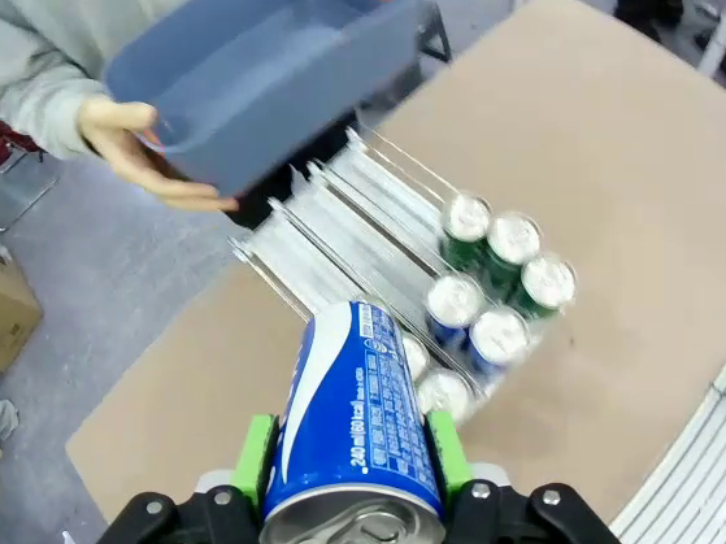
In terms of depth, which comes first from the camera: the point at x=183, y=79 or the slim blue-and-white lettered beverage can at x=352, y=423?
The slim blue-and-white lettered beverage can at x=352, y=423.
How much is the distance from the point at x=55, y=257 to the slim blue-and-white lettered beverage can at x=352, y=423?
Approx. 226.8 centimetres.
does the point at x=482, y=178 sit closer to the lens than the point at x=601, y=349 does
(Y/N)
N.
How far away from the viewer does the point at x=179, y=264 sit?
Approx. 170.6 centimetres.
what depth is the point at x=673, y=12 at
Approx. 173.9 centimetres.
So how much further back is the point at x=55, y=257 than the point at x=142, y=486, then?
Approx. 131.4 centimetres.
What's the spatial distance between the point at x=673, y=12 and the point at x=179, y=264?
Approx. 263.6 centimetres.
